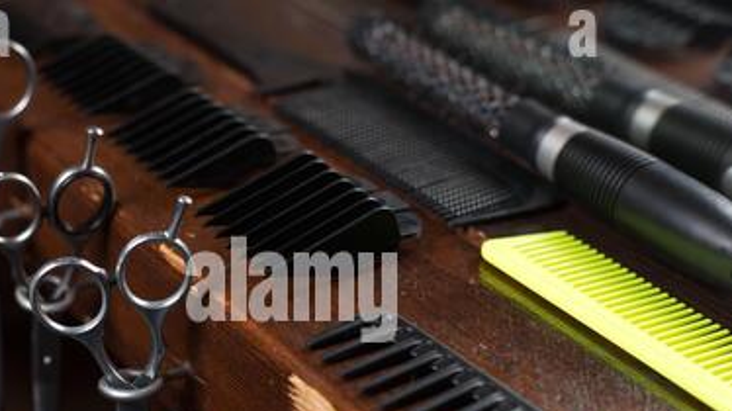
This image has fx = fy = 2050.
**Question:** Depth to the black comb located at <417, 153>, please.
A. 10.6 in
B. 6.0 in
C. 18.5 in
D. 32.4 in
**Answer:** D.

